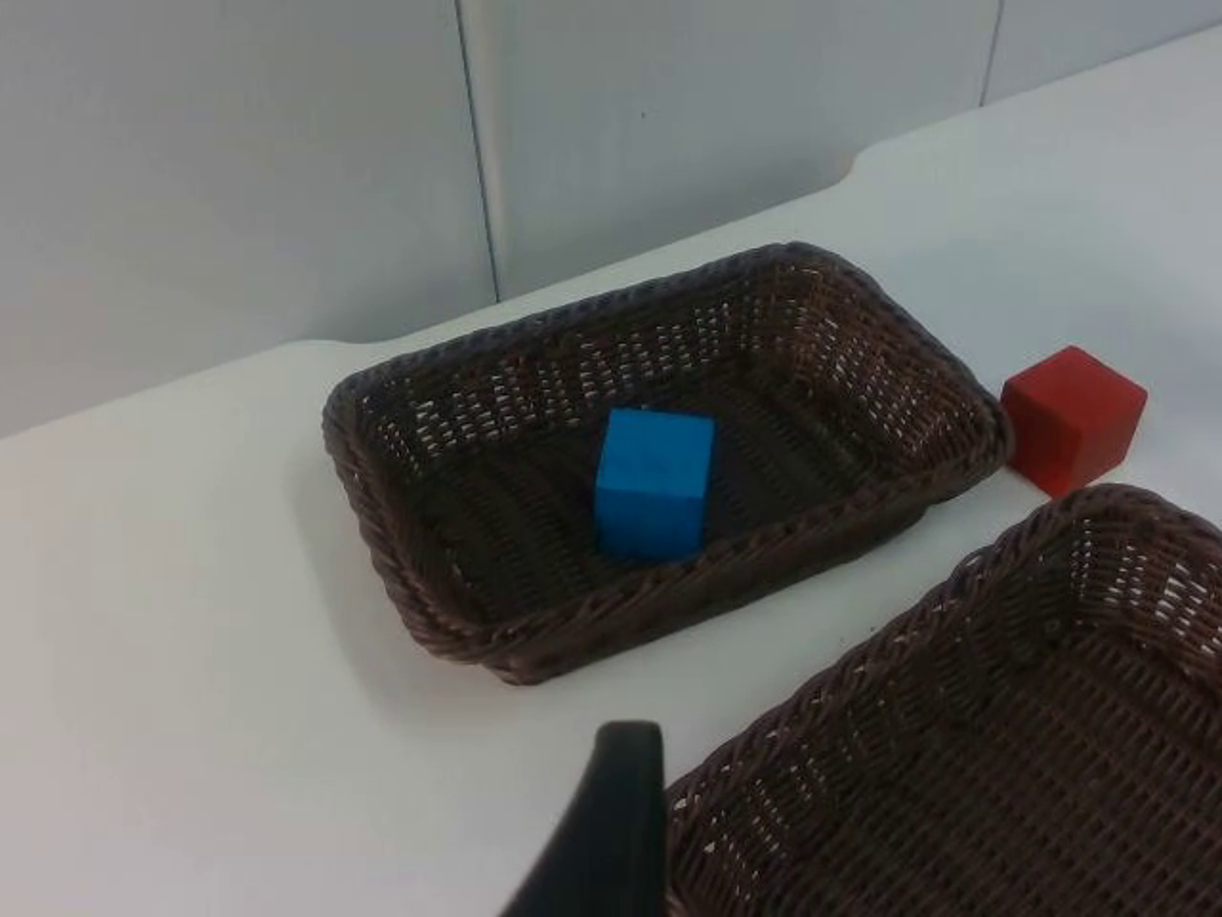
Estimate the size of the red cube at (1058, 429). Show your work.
Physical size ≈ 6.8 cm
Edge pixels: (1027, 479), (1101, 363)
Size in pixels = √((1101 - 1027)² + (479 - 363)²) = 138 px
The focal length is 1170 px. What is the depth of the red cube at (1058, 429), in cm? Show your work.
Distance from the camera = focal length × physical size / size in pixels = 1170 × 6.8 / 138 = 57.7 cm
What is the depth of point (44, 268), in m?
0.60
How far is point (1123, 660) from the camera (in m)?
0.52
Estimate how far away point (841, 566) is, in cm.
57.0
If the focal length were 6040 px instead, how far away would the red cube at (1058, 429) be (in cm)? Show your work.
Distance from the camera = focal length × physical size / size in pixels = 6040 × 6.8 / 138 = 297.6 cm
